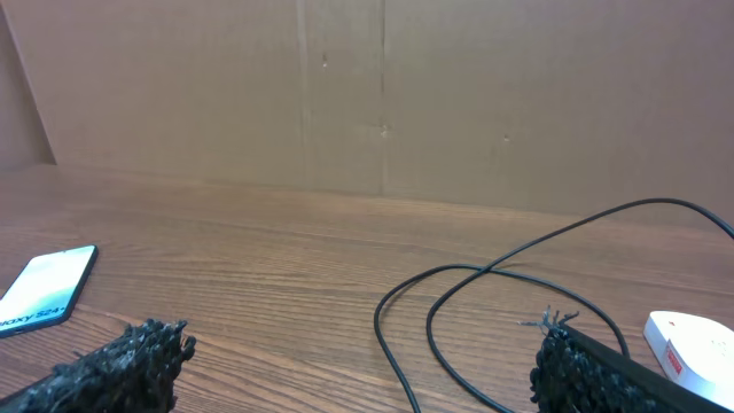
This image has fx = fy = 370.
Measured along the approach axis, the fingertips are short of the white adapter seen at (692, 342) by 158 millimetres.
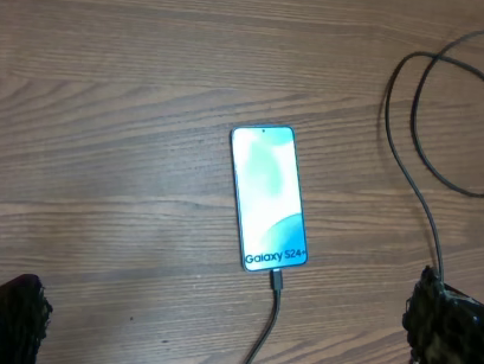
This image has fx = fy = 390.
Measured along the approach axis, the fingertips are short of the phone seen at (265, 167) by 314 millimetres.
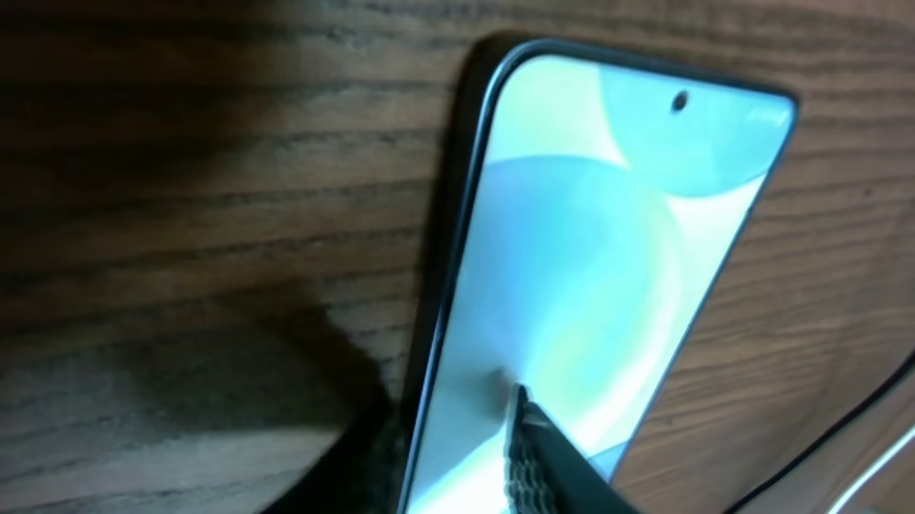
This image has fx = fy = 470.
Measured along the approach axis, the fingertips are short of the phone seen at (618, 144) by 7 millimetres.
